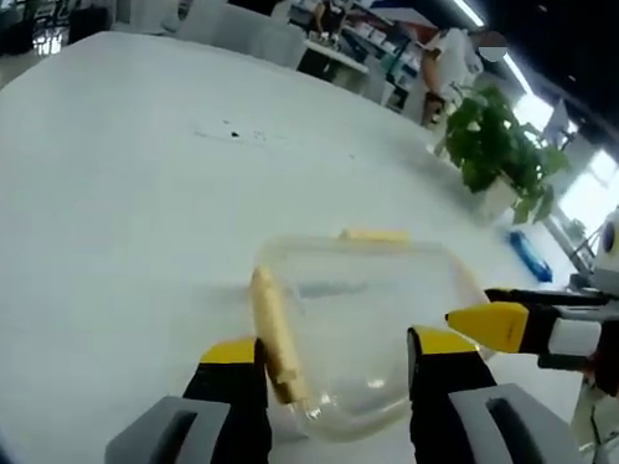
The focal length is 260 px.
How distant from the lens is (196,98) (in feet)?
1.17

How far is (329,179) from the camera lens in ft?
1.15

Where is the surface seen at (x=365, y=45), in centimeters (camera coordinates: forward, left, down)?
(412.9, -101.2, -365.3)

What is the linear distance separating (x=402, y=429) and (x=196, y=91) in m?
0.52

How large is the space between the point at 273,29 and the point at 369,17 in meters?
4.68

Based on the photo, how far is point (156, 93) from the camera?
32.1 cm

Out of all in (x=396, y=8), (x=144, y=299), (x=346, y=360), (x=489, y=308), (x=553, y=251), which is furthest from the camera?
(x=396, y=8)

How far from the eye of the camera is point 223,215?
0.23 meters

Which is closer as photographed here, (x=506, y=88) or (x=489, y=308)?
(x=489, y=308)

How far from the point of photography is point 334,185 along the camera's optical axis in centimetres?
34.3

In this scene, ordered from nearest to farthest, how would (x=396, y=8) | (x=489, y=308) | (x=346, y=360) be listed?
(x=489, y=308)
(x=346, y=360)
(x=396, y=8)

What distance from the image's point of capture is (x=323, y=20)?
281.4 cm

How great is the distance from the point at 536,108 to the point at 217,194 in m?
6.18

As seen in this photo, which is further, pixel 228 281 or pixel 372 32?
pixel 372 32

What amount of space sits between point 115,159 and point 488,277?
1.759 feet

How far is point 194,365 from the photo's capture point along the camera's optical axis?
0.13 meters

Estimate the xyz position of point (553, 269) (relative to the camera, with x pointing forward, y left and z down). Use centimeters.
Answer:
(63.0, -86.5, 15.9)

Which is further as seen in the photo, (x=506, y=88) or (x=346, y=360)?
(x=506, y=88)

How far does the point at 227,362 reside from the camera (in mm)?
85

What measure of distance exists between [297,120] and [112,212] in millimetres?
363

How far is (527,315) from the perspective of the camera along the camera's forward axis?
99 mm

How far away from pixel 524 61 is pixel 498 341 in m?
5.59

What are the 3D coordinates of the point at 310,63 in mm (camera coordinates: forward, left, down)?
(3022, 34, -2247)
